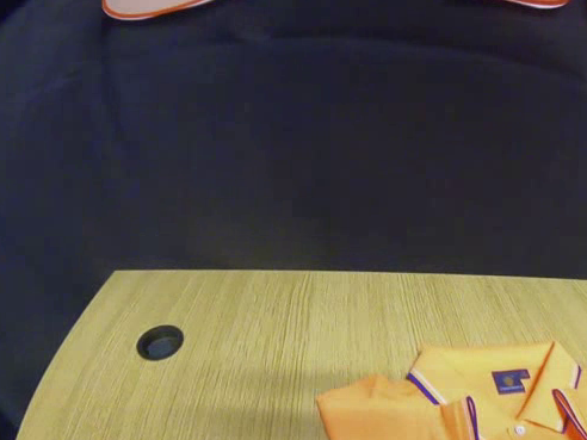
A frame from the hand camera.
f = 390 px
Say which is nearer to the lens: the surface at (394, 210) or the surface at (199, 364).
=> the surface at (199, 364)
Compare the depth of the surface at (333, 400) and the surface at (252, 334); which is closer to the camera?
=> the surface at (333, 400)
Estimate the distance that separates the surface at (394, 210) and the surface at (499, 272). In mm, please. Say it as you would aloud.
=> one hundred seventy-nine millimetres
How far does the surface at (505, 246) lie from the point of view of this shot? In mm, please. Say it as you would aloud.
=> four hundred twenty-four millimetres
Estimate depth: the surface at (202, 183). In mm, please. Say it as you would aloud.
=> four hundred forty-four millimetres
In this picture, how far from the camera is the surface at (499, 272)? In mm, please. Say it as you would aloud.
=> four hundred forty-five millimetres
